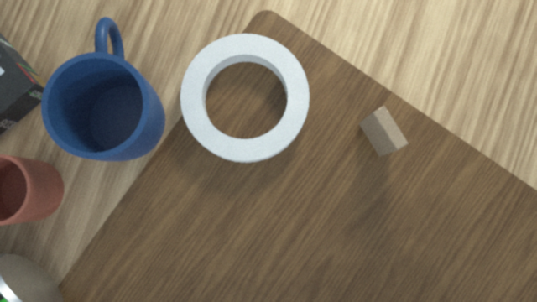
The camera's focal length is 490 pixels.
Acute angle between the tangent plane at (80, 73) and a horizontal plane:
89 deg
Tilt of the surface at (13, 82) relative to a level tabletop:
0 deg
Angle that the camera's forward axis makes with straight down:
5 deg
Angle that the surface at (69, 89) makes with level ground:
89 deg
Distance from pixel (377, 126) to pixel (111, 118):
0.24 m
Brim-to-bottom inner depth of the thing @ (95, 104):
0.08 m
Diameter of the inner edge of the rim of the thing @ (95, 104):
0.07 m
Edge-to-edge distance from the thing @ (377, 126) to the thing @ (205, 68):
0.05 m
